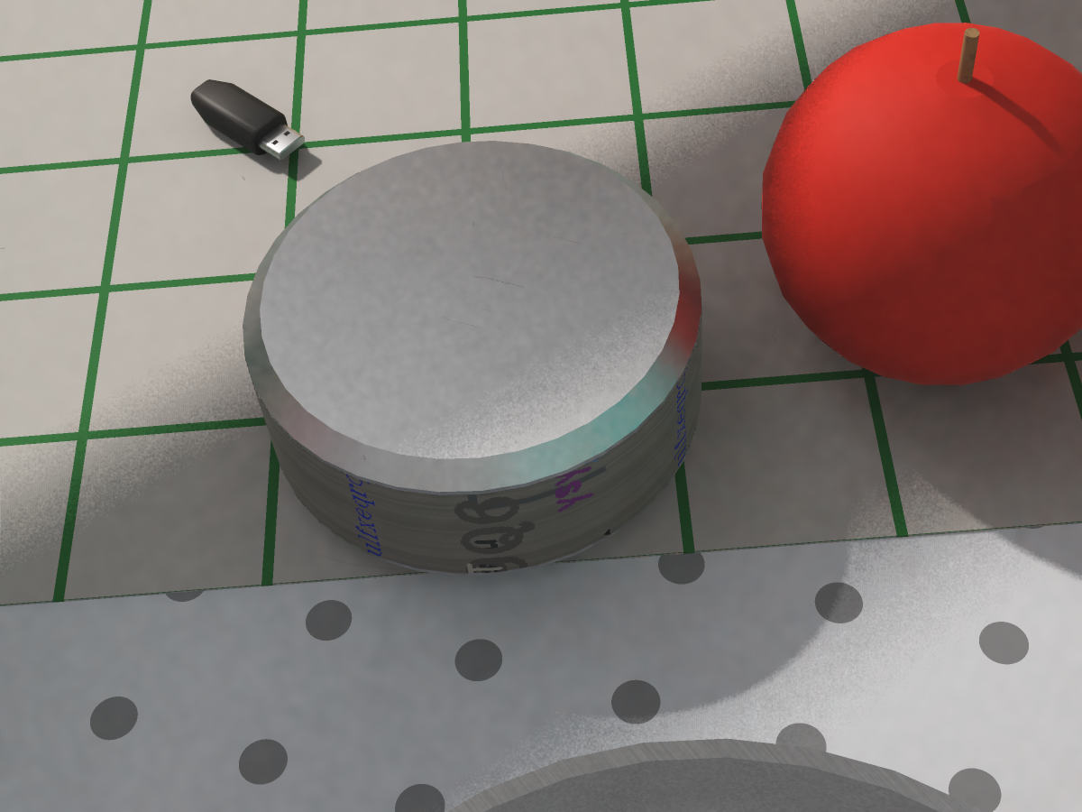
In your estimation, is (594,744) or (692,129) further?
(692,129)

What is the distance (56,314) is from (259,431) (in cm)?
5.8

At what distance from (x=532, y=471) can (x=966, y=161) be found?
0.090 meters

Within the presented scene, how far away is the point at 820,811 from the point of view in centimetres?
24.9

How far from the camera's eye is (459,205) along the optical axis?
322 mm

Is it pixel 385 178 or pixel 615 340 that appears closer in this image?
pixel 615 340

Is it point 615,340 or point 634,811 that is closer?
point 634,811

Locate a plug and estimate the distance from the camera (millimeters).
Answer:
(245, 119), 382 millimeters

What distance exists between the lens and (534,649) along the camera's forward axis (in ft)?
0.995

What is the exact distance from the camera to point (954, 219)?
286mm

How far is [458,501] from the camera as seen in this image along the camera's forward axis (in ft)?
0.948

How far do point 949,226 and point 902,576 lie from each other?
2.55 inches

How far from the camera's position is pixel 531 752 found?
0.291m

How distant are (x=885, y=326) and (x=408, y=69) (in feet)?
0.497

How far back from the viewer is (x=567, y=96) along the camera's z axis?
390 mm

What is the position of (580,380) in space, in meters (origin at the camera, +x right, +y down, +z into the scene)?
(0.007, -0.004, 0.294)

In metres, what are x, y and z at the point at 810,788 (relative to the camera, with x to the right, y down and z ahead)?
(0.039, 0.056, 0.247)

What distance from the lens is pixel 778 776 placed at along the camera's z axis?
247mm
